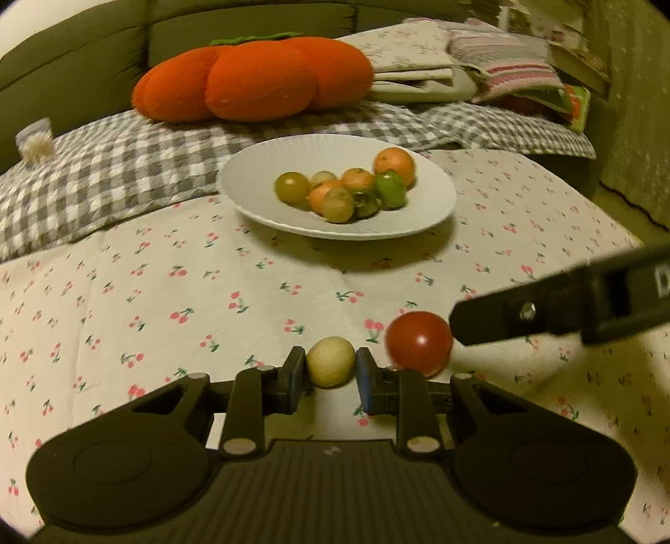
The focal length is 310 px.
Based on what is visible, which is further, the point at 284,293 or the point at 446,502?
the point at 284,293

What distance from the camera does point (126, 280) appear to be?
21.3 cm

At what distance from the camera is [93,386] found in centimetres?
14.4

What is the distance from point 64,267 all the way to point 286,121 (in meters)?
0.305

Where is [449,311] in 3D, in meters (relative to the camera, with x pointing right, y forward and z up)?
(0.077, 0.192, -0.020)

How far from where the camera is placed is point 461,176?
13.96 inches

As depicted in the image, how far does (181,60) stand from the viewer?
0.898 feet

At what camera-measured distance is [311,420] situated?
141 millimetres

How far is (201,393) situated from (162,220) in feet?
0.811

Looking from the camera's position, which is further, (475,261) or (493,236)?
(493,236)

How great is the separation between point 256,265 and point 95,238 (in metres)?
0.194

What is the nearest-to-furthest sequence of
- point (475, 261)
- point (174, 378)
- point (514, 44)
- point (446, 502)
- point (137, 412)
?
point (446, 502)
point (137, 412)
point (174, 378)
point (475, 261)
point (514, 44)

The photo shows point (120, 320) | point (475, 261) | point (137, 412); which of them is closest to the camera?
point (137, 412)

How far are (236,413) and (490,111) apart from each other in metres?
0.661

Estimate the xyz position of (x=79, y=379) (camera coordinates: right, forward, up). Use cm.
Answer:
(-16.2, 14.6, -6.3)

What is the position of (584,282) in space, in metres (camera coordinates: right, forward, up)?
(0.076, 0.071, 0.000)

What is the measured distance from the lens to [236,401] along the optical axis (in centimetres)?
8.0

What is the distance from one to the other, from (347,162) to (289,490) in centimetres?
32.1

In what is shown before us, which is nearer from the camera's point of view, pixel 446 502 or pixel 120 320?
pixel 446 502

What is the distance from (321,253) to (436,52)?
0.547 meters

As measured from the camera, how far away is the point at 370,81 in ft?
1.159

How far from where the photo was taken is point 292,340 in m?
0.176

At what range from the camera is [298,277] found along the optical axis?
0.214 m
